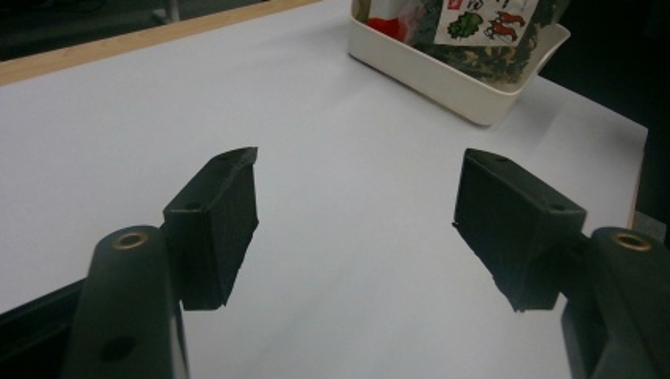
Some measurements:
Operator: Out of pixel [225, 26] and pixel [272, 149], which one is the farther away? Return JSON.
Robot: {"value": "pixel [225, 26]"}
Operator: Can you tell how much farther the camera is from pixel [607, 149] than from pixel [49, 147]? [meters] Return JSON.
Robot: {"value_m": 0.151}
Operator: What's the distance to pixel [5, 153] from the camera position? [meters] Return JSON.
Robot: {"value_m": 0.255}
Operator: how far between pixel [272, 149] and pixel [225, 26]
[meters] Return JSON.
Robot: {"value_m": 0.247}
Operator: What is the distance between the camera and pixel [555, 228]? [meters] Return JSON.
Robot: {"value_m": 0.074}
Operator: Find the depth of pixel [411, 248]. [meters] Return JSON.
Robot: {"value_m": 0.265}
